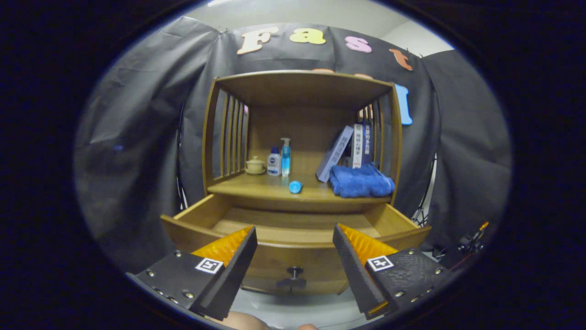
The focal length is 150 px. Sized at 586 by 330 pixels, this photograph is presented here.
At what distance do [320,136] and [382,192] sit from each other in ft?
1.46

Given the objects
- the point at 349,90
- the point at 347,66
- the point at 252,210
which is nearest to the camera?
the point at 349,90

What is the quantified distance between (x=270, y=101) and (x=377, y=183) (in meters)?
0.56

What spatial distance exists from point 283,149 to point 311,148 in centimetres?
14.5

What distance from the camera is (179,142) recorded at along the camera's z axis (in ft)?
2.00

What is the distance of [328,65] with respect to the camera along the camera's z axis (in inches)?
25.08

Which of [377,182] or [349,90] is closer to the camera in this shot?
[377,182]

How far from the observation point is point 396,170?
13.42 inches

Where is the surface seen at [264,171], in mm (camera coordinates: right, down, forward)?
(-158, 3, 715)

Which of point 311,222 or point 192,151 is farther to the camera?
point 192,151

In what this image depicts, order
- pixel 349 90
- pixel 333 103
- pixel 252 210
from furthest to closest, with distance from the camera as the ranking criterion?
pixel 333 103
pixel 252 210
pixel 349 90

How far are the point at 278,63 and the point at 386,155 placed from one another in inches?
33.62

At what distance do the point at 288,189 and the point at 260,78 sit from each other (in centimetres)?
40.2

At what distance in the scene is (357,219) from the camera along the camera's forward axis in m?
0.45

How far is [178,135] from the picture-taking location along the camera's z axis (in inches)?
23.58

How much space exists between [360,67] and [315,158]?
727 millimetres

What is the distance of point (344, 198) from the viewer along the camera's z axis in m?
0.36

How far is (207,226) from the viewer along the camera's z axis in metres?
0.33

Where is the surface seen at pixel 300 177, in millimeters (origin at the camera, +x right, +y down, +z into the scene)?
(15, 31, 621)

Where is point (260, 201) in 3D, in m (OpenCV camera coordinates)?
(-0.128, 0.124, 0.510)

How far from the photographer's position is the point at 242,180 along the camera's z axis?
0.51 meters

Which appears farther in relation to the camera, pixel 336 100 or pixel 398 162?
pixel 336 100

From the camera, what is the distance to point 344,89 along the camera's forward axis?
41.7cm
